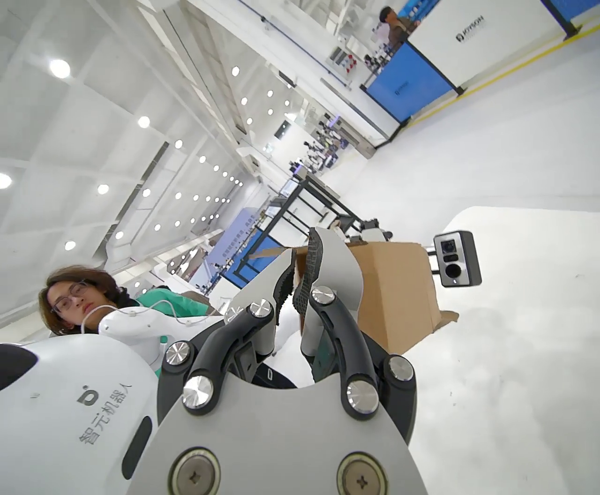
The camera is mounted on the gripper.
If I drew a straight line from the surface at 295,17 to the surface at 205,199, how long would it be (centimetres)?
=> About 439 centimetres
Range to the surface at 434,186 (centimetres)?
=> About 203 centimetres
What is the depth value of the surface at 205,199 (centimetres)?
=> About 609 centimetres
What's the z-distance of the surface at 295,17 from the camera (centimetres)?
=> About 318 centimetres
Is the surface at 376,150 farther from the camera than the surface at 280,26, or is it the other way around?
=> The surface at 376,150
